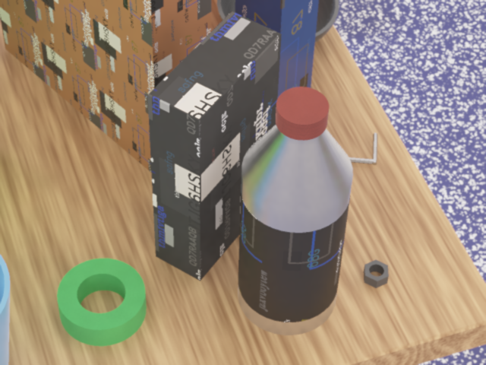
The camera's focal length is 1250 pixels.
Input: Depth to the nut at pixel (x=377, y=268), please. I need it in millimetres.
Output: 858 millimetres.
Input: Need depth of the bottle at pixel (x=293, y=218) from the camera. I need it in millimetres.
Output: 732 millimetres.
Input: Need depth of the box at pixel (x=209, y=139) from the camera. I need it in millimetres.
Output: 756 millimetres.
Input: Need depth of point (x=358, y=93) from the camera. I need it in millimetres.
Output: 974 millimetres.
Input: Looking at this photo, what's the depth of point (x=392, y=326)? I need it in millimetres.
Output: 831 millimetres.
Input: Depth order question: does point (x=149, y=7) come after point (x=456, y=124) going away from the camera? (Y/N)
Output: N.
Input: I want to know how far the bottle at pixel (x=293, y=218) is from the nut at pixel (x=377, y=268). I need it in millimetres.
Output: 145 millimetres.
